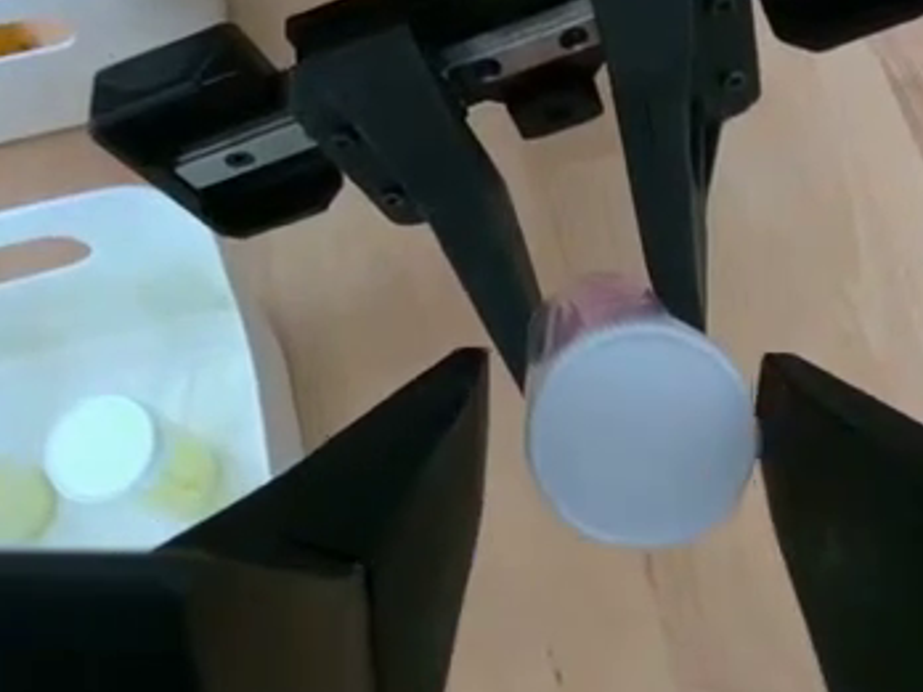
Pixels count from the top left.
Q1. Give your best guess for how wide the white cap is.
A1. 2.6 centimetres

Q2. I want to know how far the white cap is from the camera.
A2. 9.6 centimetres

